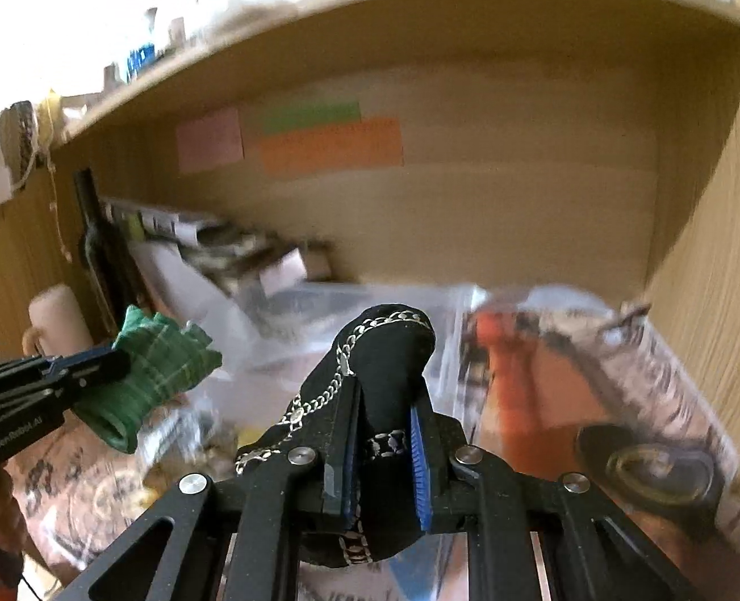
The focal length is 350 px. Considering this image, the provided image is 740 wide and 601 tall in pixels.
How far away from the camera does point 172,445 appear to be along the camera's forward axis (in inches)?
9.67

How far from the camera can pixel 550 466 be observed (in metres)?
0.222

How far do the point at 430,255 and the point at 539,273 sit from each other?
0.464 ft

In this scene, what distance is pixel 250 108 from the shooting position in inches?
16.72

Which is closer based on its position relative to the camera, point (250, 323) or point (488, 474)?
point (488, 474)

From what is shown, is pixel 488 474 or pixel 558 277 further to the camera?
pixel 558 277

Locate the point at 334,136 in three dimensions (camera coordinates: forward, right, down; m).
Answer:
(0.410, -0.046, -0.208)

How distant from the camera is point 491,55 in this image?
0.298m

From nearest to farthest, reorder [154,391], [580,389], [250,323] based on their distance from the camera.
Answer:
1. [154,391]
2. [580,389]
3. [250,323]

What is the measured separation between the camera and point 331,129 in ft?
1.334

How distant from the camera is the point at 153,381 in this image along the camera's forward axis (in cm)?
18.1

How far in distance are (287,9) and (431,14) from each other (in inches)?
4.00

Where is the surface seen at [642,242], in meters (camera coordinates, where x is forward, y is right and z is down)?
(0.328, 0.329, -0.072)

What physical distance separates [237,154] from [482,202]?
35.5 cm

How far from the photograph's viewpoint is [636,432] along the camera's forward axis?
226 millimetres

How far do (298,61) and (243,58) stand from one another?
0.217 ft

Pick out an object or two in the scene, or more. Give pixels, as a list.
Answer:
- shelf (446, 1)
- black chain-trimmed pouch (389, 359)

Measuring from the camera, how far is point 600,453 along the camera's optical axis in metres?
0.220
